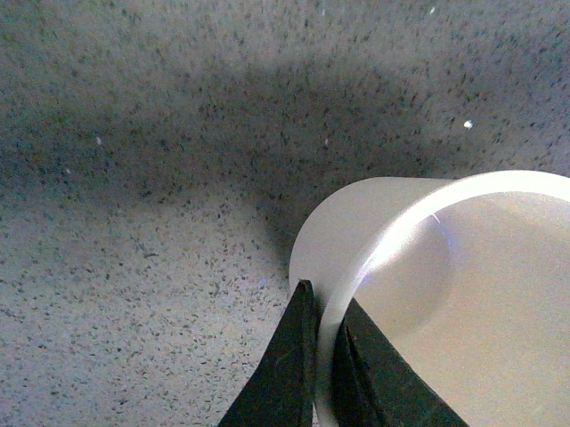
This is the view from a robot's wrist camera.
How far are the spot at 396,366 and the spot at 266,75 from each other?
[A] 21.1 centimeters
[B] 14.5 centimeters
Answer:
[B]
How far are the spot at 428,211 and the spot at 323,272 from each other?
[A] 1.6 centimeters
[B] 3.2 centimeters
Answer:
[B]
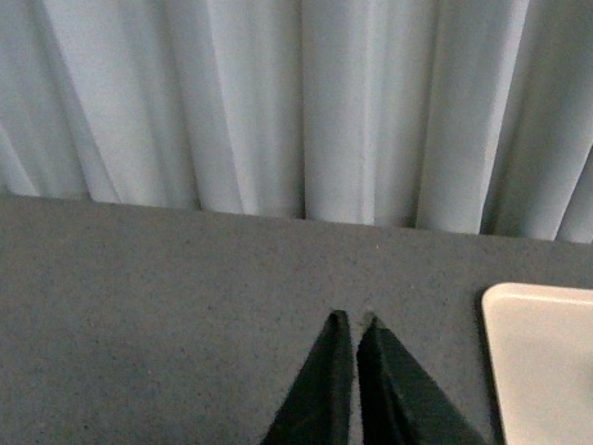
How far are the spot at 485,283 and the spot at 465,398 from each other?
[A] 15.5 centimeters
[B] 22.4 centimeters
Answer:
[A]
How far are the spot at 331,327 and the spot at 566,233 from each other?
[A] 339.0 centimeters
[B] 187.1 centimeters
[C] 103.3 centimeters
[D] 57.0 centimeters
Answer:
[D]
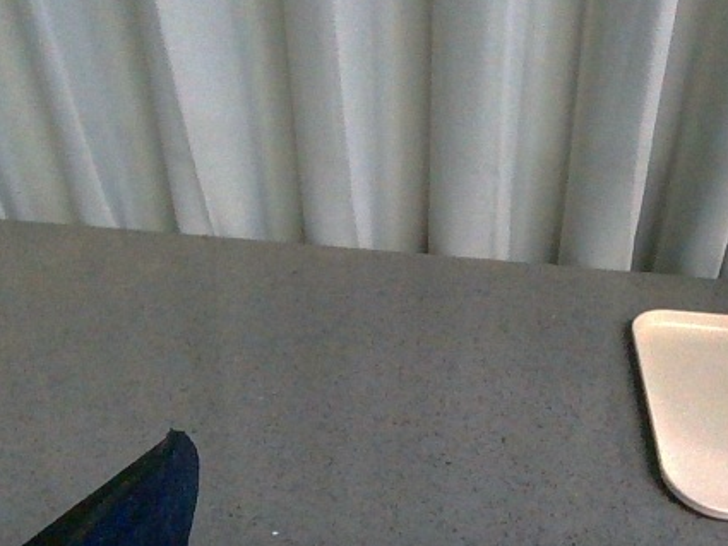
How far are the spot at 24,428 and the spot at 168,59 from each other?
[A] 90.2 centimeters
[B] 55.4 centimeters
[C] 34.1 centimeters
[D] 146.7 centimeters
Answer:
[C]
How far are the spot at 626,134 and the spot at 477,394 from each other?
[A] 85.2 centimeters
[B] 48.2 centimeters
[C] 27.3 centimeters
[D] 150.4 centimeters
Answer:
[C]
